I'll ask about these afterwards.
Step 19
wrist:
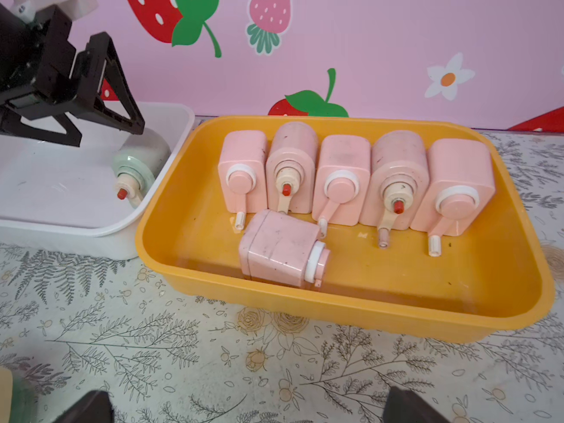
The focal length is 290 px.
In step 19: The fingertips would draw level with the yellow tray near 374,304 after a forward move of 0.11 meters.
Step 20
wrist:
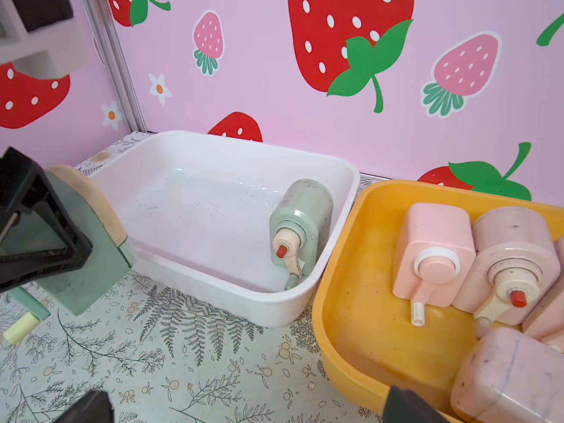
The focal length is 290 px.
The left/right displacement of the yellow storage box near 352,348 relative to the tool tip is 0.10 meters right.
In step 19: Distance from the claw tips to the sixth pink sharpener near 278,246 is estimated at 0.16 meters.
